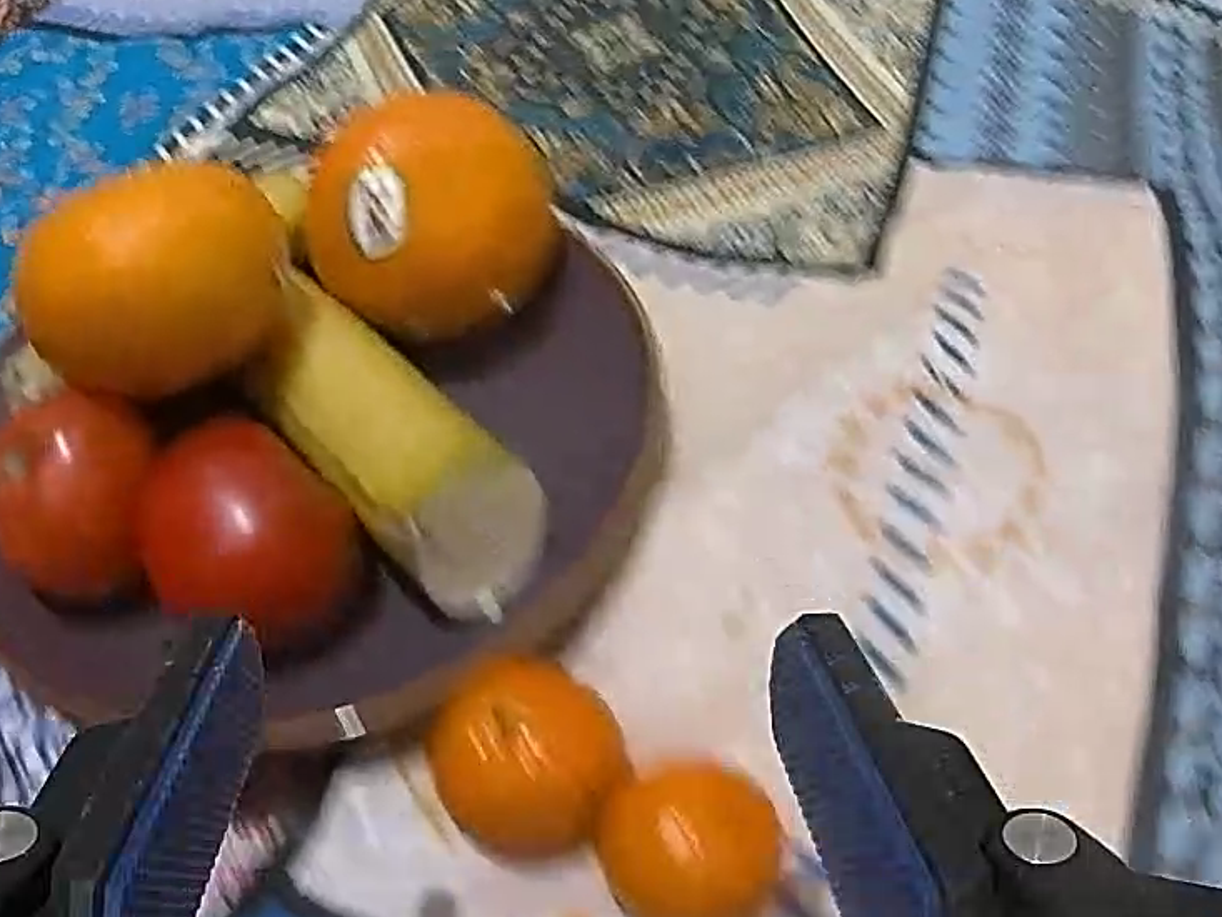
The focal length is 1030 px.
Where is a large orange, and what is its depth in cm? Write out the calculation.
Pixel: (429, 215)
Edges: (378, 104), (478, 326)
Apparent size = √((478 − 378)² + (326 − 104)²) = 243 px
True size ≈ 6.4 cm
Depth = focal length × true size / apparent size = 1030 × 6.4 / 243 = 27.1 cm
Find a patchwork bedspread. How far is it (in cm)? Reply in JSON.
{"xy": [1002, 164], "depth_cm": 33.7}
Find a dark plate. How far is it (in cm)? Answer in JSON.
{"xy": [557, 382], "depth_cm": 26.8}
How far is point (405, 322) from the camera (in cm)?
26.6
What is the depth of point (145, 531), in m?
0.211
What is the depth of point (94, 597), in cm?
22.1
